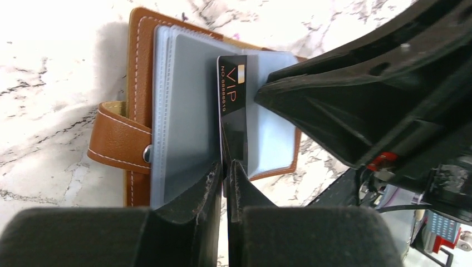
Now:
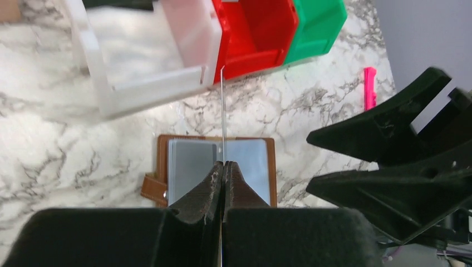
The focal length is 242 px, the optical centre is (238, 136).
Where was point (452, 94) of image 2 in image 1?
moved
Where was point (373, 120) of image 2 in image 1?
moved
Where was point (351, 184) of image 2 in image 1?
moved
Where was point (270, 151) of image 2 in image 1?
hidden
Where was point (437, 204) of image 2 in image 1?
moved
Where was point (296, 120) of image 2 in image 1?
[348, 33]
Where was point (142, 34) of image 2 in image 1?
out of view
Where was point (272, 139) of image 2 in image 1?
hidden
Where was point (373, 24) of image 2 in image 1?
out of view
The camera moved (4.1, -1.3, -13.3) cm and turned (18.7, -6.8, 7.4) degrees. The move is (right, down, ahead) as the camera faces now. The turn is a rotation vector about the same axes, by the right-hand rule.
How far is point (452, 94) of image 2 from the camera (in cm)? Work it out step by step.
In image 1: it moved, so can't triangulate
Depth by eye ~ 19.2 cm
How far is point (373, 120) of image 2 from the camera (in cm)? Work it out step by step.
In image 1: it moved, so can't triangulate
Depth by eye ~ 21.5 cm
